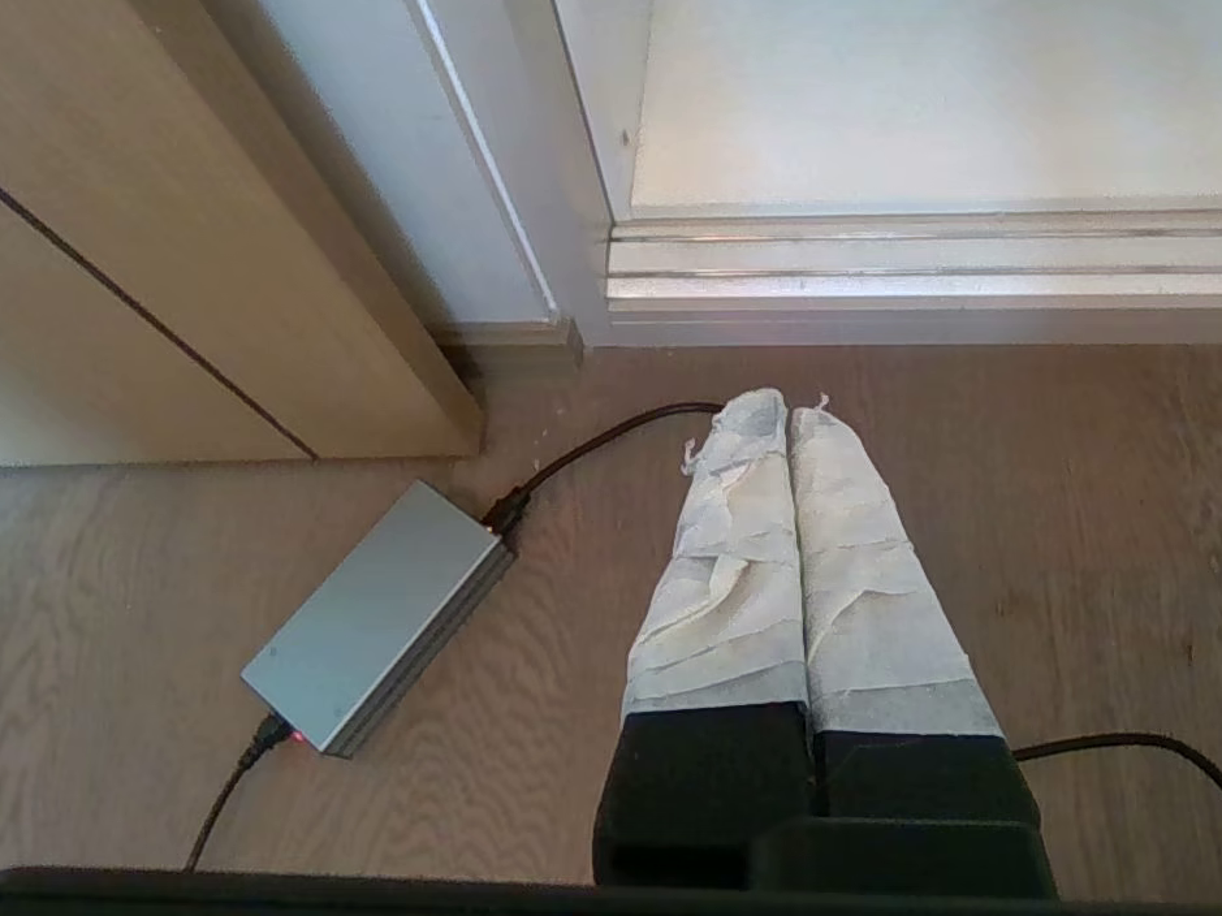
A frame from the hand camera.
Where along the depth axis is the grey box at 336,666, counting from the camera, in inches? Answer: About 26 inches
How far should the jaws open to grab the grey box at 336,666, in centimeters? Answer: About 11 centimeters
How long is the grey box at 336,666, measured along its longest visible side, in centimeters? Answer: About 20 centimeters
